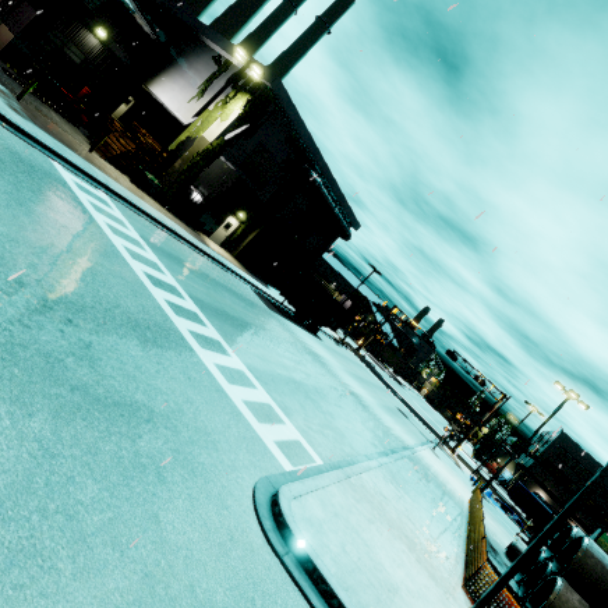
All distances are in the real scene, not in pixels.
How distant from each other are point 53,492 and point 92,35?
31.2 m

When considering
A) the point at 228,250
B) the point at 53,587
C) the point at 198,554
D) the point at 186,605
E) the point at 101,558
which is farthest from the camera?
the point at 228,250

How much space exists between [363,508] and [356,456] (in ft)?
15.4

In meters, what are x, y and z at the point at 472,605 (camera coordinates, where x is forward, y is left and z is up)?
(12.52, -4.59, -8.14)

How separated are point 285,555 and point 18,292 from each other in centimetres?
631

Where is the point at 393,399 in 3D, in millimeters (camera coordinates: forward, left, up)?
(51419, -10374, -10736)

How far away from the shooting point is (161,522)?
20.2 ft

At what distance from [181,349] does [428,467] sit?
20636 millimetres

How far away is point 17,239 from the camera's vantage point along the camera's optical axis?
942cm

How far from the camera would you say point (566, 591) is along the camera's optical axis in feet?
53.2

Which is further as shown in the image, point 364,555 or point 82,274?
point 82,274

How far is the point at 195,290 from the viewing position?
18.2 metres

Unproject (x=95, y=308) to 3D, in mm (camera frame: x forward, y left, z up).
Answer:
(9677, 4386, -67)

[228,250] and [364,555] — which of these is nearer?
[364,555]

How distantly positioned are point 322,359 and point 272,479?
22044mm

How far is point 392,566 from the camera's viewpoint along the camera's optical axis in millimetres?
10324

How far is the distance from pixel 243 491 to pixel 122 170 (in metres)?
23.4

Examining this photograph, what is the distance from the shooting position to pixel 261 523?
7.94 meters

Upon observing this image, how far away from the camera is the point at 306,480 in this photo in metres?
10.3

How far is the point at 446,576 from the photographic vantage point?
1287cm

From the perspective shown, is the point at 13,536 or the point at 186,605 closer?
the point at 13,536

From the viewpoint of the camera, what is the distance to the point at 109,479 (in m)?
6.03

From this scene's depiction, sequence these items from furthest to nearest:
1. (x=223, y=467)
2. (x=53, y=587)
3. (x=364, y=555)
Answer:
1. (x=364, y=555)
2. (x=223, y=467)
3. (x=53, y=587)
